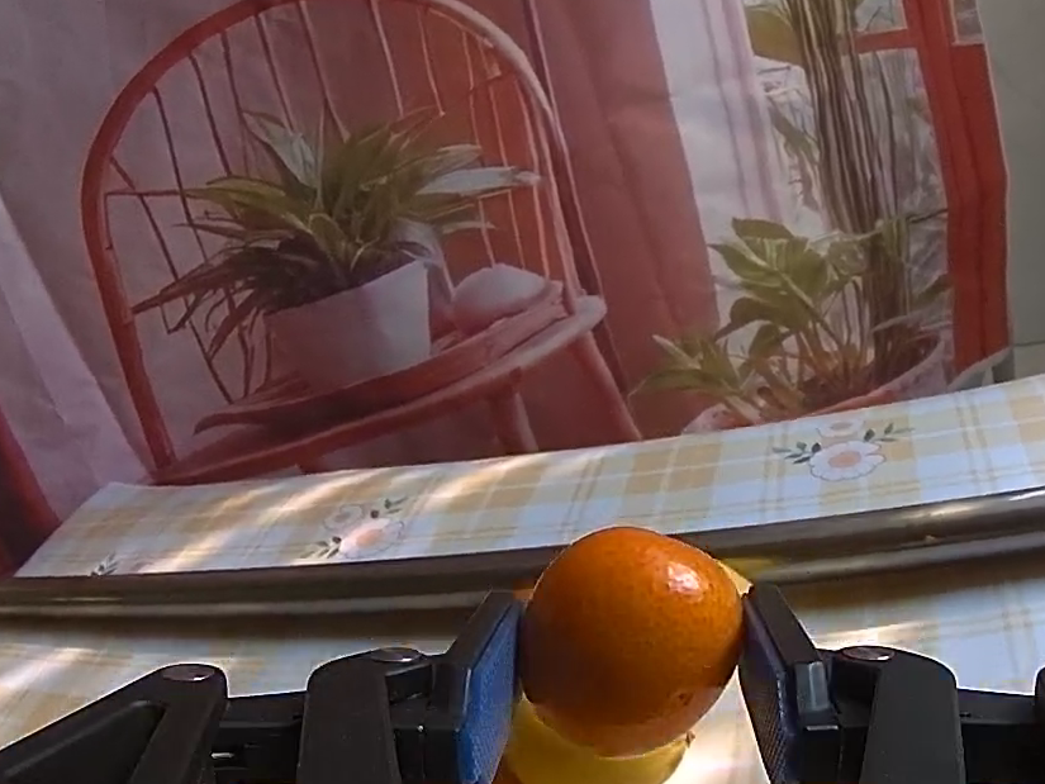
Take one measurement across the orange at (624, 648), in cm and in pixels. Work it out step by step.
Actual span ≈ 3.1 cm
Edges: (581, 743), (674, 539)
Apparent span = √((674 − 581)² + (743 − 539)²) = 224 px
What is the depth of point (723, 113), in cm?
83.8
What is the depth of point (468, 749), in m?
0.092
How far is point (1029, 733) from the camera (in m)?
0.082
